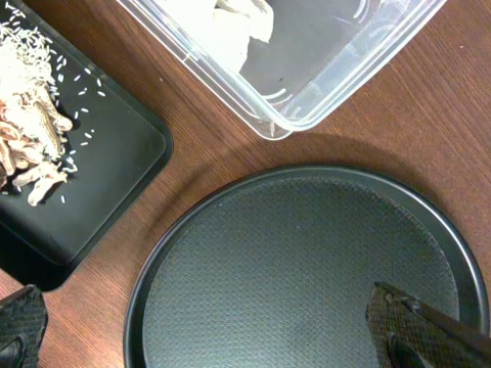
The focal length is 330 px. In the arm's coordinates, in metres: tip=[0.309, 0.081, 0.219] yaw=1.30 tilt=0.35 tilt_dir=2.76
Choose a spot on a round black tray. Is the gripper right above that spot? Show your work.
Round black tray: pixel (266, 264)
Where the gripper would land: (198, 194)
Error right in the picture ≈ 0.068 m
Error up in the picture ≈ -0.070 m
Picture right, in the arm's axes = (cos(yaw), sin(yaw)) = (cos(1.30), sin(1.30)) = (0.267, 0.964)
Picture up, in the arm's axes = (-sin(yaw), cos(yaw)) = (-0.964, 0.267)
Move = error right × picture right + error up × picture up = 0.068 × (0.267, 0.964) + (-0.070) × (-0.964, 0.267) = (0.086, 0.047) m
Goal = tip + move = (0.309, 0.081) + (0.086, 0.047) = (0.395, 0.128) m
Distance to move = √(0.086² + 0.047²) = 0.098 m
Lined up (within 0.02 m)? 0.098 ≥ 0.02, so no
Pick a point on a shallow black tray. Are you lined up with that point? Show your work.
Shallow black tray: pixel (39, 239)
Where the gripper would land: (198, 194)
Error right in the picture ≈ -0.154 m
Error up in the picture ≈ -0.046 m
Picture right, in the arm's axes = (cos(yaw), sin(yaw)) = (cos(1.30), sin(1.30)) = (0.267, 0.964)
Picture up, in the arm's axes = (-sin(yaw), cos(yaw)) = (-0.964, 0.267)
Move = error right × picture right + error up × picture up = -0.154 × (0.267, 0.964) + (-0.046) × (-0.964, 0.267) = (0.003, -0.161) m
Goal = tip + move = (0.309, 0.081) + (0.003, -0.161) = (0.312, -0.080) m
Distance to move = √(0.003² + (-0.161)²) = 0.161 m
Lined up (within 0.02 m)? 0.161 ≥ 0.02, so no
